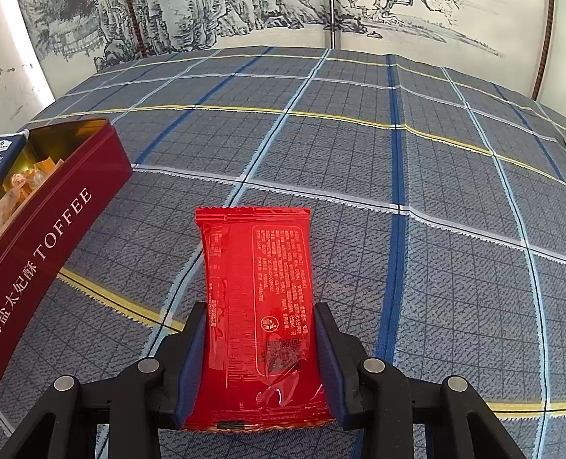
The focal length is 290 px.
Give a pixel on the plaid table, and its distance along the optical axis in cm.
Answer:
[400, 152], 21.4 cm

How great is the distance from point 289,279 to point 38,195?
154mm

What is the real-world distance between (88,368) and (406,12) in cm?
70.7

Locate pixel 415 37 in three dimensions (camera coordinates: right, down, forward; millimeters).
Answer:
(287, -400, 465)

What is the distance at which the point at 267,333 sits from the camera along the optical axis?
0.11 m

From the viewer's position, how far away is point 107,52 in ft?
2.01

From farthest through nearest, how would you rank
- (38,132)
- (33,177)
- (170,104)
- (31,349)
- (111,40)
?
1. (111,40)
2. (170,104)
3. (38,132)
4. (33,177)
5. (31,349)

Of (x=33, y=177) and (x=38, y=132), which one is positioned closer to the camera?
(x=33, y=177)

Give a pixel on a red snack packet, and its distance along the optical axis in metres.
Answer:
[261,293], 0.120 metres

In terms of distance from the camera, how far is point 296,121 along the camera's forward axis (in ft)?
0.82

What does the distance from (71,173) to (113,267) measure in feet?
0.23

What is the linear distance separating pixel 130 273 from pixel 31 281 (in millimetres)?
70

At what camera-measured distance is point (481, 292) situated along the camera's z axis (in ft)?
0.43

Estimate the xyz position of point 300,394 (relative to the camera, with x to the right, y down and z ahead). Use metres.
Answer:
(0.008, 0.062, 0.096)

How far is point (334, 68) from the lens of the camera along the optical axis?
0.36 metres

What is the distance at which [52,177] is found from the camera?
135 millimetres

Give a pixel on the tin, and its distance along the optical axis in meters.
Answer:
(37,255), 0.130 meters

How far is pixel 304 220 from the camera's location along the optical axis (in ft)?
0.49

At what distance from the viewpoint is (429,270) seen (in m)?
0.14

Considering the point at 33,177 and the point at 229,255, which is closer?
the point at 229,255
